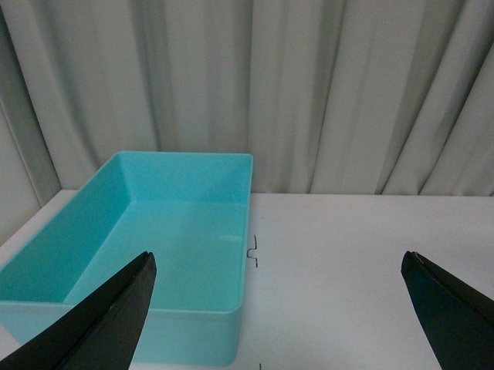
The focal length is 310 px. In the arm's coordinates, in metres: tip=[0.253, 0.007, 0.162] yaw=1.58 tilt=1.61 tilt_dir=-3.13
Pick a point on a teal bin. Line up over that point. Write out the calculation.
Teal bin: pixel (46, 262)
Where the gripper would land: below the image
Gap right in the image ≈ -0.243 m
Gap up in the image ≈ 0.202 m
Image right, in the arm's axes = (cos(yaw), sin(yaw)) = (cos(1.58), sin(1.58)) = (-0.009, 1.000)
Image up, in the arm's axes = (-sin(yaw), cos(yaw)) = (-1.000, -0.009)
Move = gap right × image right + gap up × image up = -0.243 × (-0.009, 1.000) + 0.202 × (-1.000, -0.009) = (-0.200, -0.245) m
Goal = tip + move = (0.253, 0.007) + (-0.200, -0.245) = (0.053, -0.238) m
Distance to move = √((-0.200)² + (-0.245)²) = 0.316 m
Lined up before the move (within 0.02 m)? 0.316 ≥ 0.02, so no
